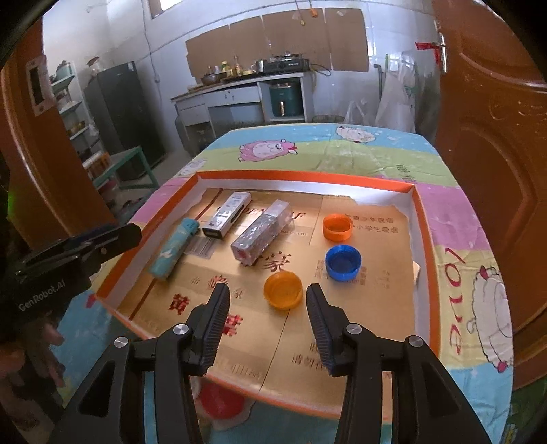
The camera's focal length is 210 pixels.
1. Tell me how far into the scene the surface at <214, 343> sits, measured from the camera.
roughly 3.2 inches
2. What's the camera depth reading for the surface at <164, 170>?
roughly 83.9 inches
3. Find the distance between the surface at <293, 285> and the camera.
roughly 6.4 inches
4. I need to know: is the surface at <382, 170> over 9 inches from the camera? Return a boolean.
true
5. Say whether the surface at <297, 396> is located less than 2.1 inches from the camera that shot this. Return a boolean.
false
